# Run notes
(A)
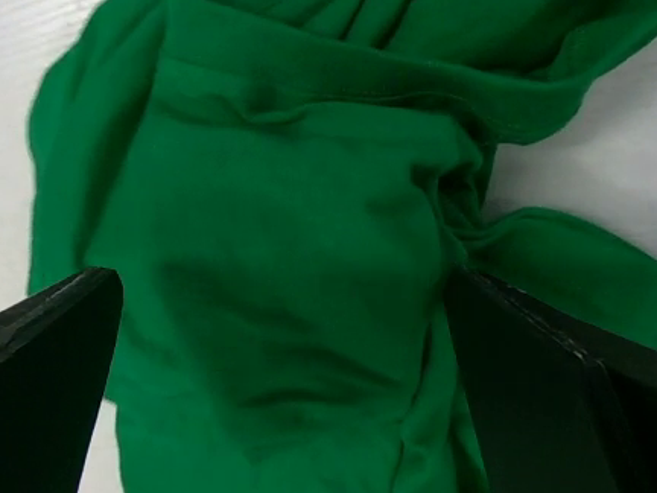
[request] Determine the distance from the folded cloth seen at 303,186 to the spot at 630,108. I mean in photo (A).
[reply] Approximately 0.108 m.
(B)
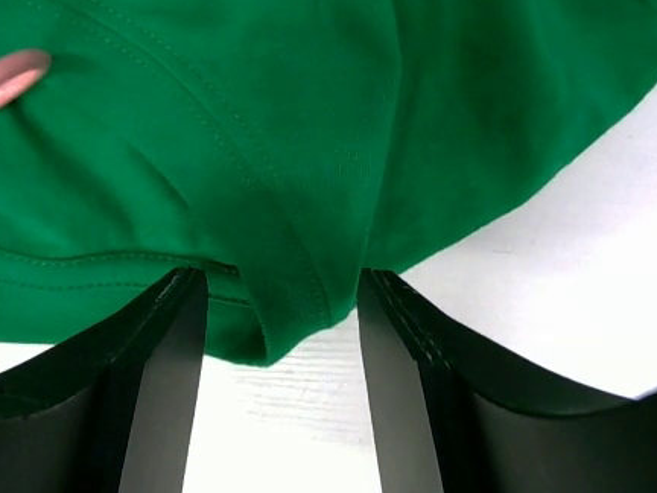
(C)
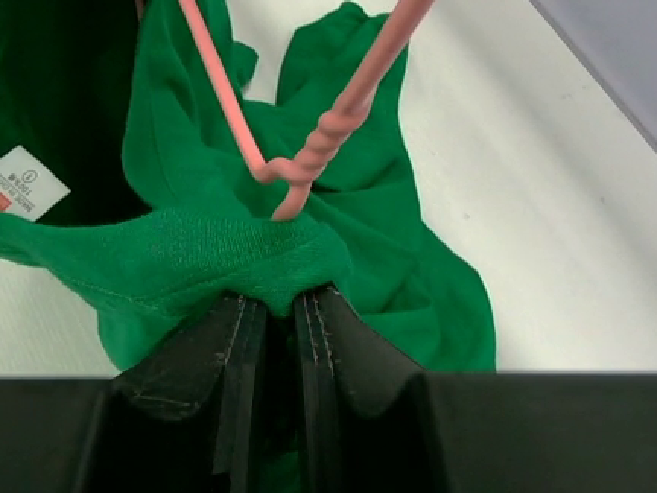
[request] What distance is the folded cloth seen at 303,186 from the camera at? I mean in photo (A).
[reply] Approximately 0.162 m.
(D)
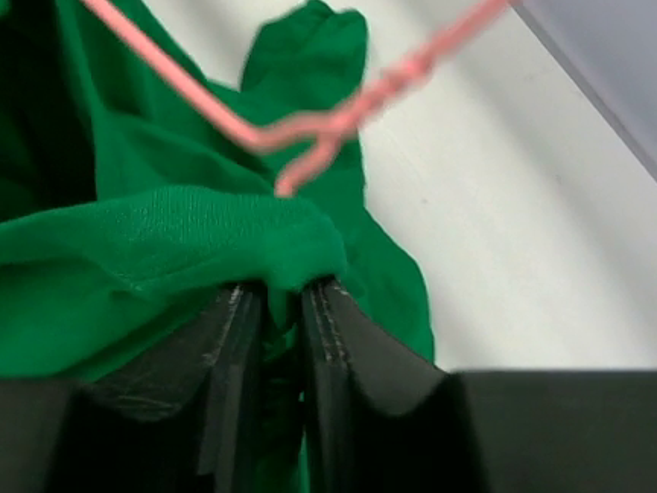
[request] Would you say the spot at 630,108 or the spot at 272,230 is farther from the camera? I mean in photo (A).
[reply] The spot at 630,108.
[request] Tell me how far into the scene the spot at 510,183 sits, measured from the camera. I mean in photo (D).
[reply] Approximately 0.497 m.
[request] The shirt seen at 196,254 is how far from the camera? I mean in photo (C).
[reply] Approximately 0.116 m.
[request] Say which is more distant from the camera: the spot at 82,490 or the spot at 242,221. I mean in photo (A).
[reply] The spot at 82,490.
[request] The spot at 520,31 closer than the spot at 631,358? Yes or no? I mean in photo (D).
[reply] No.
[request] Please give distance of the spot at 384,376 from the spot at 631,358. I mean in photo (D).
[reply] Approximately 0.455 m.
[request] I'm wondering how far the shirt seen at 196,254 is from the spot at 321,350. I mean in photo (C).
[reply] Approximately 0.037 m.
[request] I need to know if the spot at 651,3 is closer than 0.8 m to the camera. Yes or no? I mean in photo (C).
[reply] Yes.
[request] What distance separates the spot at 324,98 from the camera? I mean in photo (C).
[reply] Approximately 0.411 m.
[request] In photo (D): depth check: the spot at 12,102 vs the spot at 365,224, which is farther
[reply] The spot at 365,224.
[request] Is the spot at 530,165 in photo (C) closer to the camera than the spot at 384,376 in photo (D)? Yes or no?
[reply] No.
